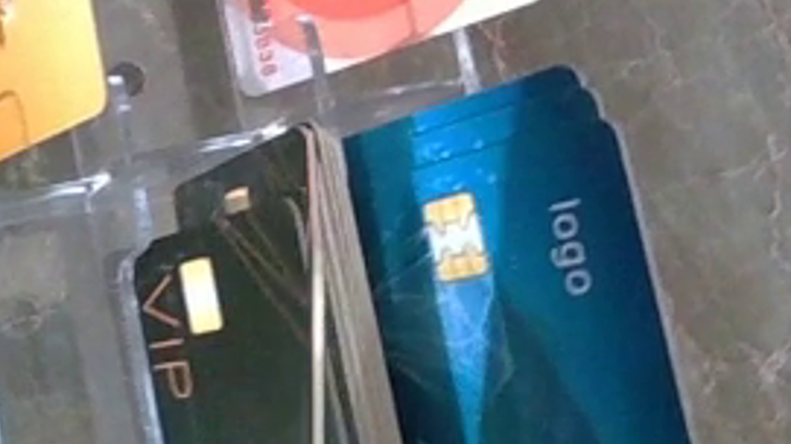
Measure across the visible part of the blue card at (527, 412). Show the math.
True size ≈ 3.5 cm
Edges: (408, 441), (671, 378)
Size in the image = √((671 - 408)² + (441 - 378)²) = 270 px
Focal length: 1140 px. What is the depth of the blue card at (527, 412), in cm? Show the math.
Distance = focal length × true size / size in the image = 1140 × 3.5 / 270 = 14.8 cm
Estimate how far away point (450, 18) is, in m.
0.161
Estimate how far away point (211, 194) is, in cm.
17.2
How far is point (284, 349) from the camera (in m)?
0.158
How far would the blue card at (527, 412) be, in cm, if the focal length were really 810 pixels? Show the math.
Distance = focal length × true size / size in the image = 810 × 3.5 / 270 = 10.5 cm
